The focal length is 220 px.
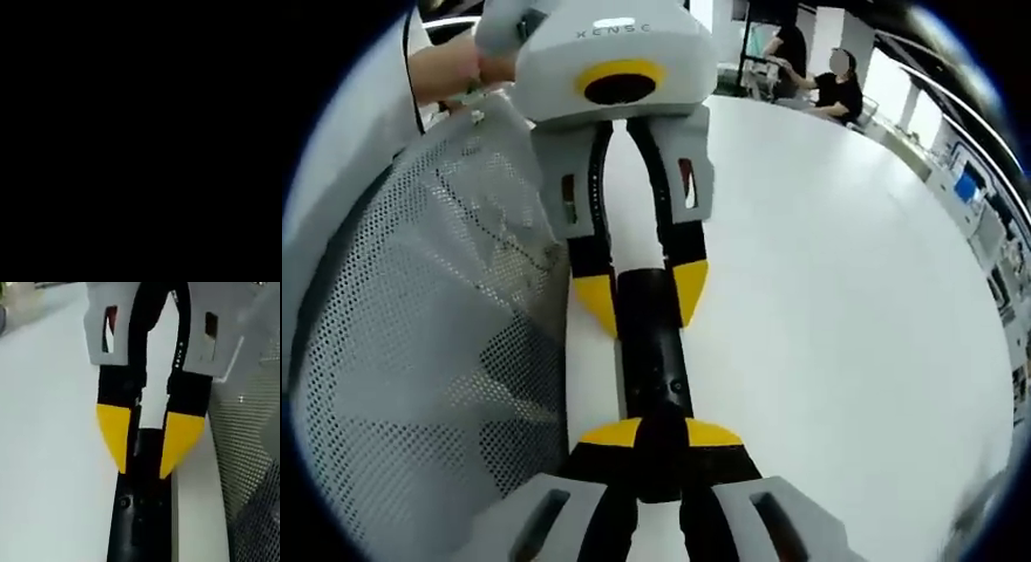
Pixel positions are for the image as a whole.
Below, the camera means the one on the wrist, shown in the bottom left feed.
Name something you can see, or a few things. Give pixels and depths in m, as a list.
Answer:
- remote control (140, 545): 0.116 m

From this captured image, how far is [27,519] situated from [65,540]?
0.117 feet

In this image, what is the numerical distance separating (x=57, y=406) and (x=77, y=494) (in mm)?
115

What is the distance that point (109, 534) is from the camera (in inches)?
5.00

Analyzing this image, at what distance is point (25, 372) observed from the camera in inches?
11.70

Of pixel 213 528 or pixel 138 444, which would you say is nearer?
pixel 213 528

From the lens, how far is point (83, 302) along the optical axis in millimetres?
641

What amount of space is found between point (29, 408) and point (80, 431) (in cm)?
8.1

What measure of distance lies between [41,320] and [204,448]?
0.56 metres

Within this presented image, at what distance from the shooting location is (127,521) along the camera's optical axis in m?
0.13

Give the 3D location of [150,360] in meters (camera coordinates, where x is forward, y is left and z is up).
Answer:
(0.303, -0.014, 0.087)

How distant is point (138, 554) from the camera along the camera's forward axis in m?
0.11

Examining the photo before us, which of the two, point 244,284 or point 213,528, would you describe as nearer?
point 244,284

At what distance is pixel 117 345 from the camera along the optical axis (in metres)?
0.12

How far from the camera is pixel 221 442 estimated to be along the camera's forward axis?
0.20 meters

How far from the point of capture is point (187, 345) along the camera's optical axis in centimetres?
10.9

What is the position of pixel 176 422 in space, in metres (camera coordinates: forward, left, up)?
(0.123, -0.020, 0.000)

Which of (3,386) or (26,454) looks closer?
(26,454)
